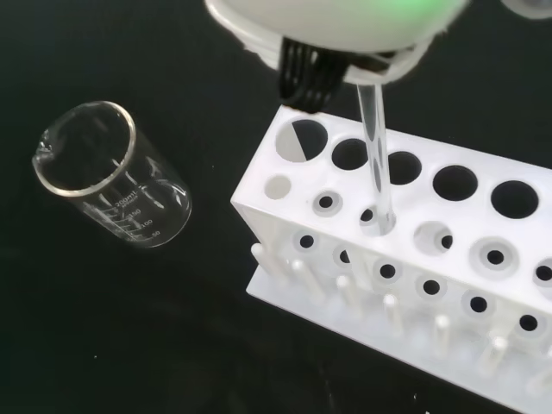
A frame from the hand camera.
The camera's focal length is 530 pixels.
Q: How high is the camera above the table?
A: 34.1 cm
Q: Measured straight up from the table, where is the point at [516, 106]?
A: 0.0 cm
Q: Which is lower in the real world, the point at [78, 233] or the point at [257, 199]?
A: the point at [78, 233]
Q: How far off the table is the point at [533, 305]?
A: 8.7 cm
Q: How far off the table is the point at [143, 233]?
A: 2.6 cm
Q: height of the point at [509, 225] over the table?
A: 8.9 cm
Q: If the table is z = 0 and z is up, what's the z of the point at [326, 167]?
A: 9.0 cm
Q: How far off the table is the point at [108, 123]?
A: 8.1 cm
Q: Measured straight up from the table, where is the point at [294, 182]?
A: 8.9 cm
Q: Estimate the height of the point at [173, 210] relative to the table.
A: 2.3 cm
